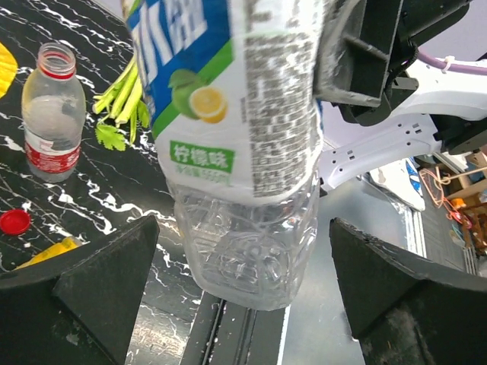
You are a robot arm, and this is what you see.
If the camera rolled a half turn around its lens axis, which side of the image would the bottle @ (53, 94) be on, left or right?
1) left
2) right
=> 2
If someone wants to set a spoon beside the red cap @ (14, 220) on the side opposite the gripper, which side, right or left, in the camera's view should they use?
1) left
2) right
=> 1
If you cropped rows off the top of the photo one at a time, which of the red cap @ (14, 220) or the bottle @ (53, 94) would disappear first?
1) the red cap
2) the bottle
=> 2
